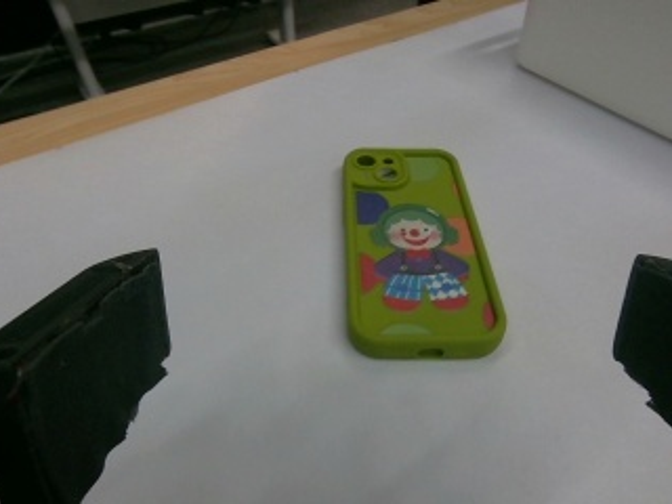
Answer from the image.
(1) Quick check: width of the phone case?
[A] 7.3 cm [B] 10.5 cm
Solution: [A]
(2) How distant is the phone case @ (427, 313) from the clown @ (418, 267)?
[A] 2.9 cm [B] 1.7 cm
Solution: [A]
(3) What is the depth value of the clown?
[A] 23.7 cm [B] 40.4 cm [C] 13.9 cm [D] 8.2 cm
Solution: [A]
